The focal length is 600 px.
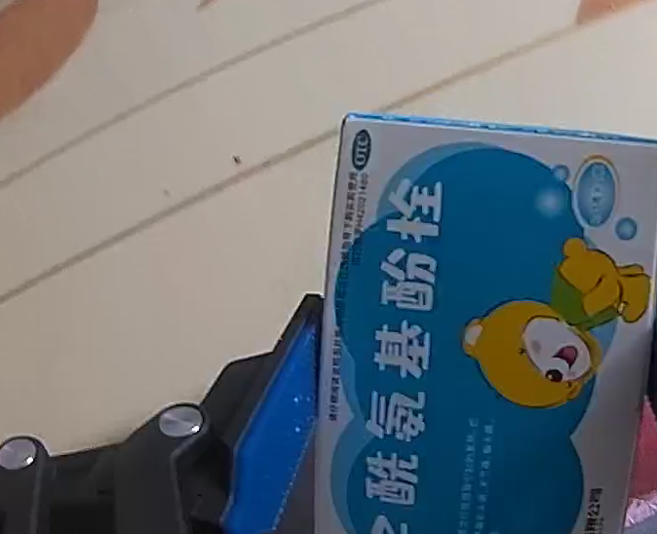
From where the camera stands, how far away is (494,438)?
10.2 centimetres

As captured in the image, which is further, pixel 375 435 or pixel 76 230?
pixel 76 230

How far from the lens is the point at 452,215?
10.3 cm

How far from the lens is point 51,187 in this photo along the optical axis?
39.5 centimetres

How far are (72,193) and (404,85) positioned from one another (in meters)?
0.236

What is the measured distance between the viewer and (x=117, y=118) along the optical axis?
40.9cm

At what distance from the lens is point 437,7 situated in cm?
37.7

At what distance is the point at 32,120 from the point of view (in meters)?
0.437

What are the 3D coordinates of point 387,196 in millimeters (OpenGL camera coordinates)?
(10, 13, -106)

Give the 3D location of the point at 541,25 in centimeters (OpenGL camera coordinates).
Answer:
(13.5, 15.6, -34.8)

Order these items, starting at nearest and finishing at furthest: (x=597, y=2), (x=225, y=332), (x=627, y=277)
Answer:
(x=627, y=277) < (x=225, y=332) < (x=597, y=2)

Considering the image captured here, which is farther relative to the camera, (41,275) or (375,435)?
(41,275)

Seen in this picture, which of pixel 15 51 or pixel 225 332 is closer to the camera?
pixel 225 332

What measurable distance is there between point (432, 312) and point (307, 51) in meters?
0.324

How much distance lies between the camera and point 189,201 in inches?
13.99

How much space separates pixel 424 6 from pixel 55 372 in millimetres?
338

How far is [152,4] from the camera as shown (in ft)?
1.530

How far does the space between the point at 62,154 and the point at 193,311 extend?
0.590 ft

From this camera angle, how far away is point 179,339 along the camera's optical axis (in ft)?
1.037

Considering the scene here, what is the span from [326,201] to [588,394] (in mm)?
244

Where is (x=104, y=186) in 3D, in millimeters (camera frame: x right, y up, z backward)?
(-151, 46, -380)

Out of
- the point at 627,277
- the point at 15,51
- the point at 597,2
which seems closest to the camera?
the point at 627,277

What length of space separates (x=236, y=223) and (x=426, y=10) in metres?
0.194
